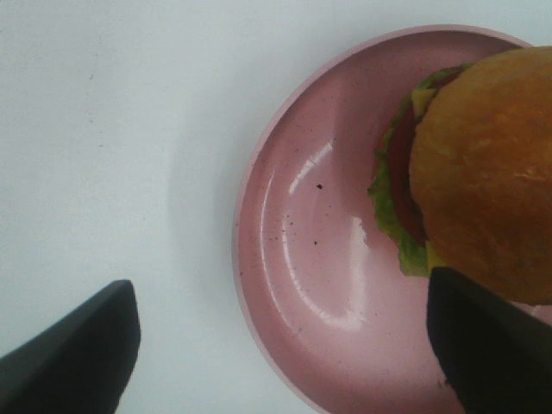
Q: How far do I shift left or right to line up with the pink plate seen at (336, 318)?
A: About 0.034 metres right, I think.
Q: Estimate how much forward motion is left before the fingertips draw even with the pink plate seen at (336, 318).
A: About 0.087 metres, forward only.
